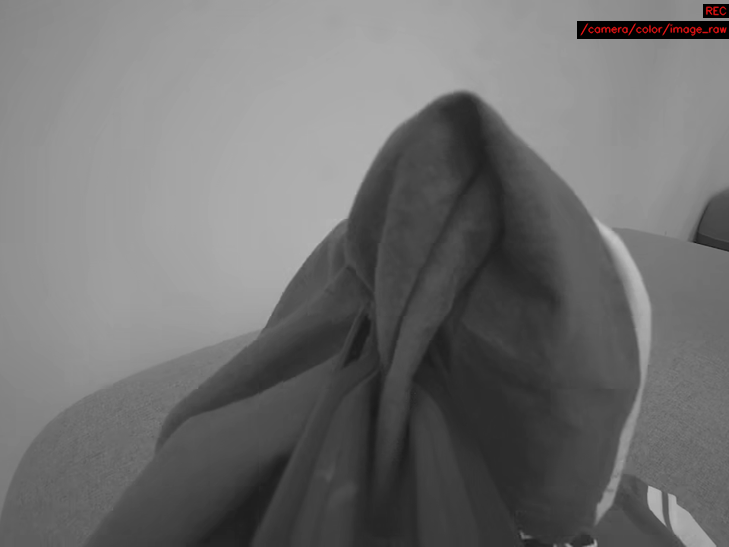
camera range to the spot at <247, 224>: 434 mm
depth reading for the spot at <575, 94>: 632 mm
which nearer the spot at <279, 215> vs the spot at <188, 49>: The spot at <188, 49>
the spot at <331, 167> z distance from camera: 457 mm
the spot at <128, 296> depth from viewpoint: 402 mm
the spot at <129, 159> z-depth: 358 mm
